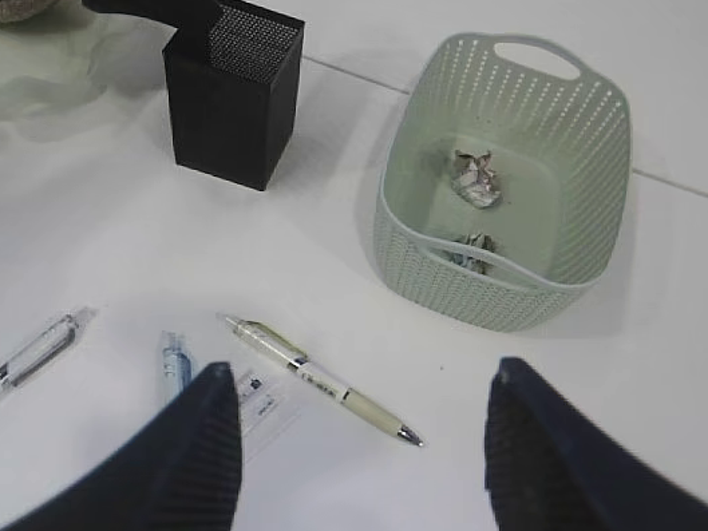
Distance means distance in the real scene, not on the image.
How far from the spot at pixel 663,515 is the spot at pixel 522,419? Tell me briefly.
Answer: The distance is about 28 mm.
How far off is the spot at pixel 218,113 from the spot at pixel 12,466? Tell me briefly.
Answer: About 244 mm.
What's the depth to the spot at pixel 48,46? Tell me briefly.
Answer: 553 mm or so.
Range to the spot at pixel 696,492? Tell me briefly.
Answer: Looks like 415 mm.
